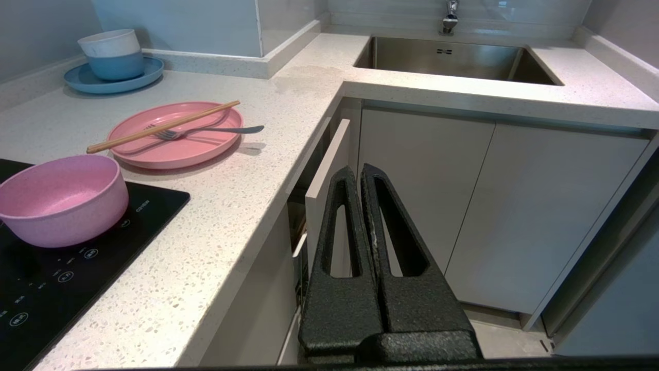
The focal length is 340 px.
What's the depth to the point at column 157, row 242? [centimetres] 37.1 cm
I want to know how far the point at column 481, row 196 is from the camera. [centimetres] 91.3 cm
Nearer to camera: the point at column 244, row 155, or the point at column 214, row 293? The point at column 214, row 293
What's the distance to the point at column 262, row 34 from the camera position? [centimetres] 75.4 cm
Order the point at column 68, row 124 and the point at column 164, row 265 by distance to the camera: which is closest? The point at column 164, row 265
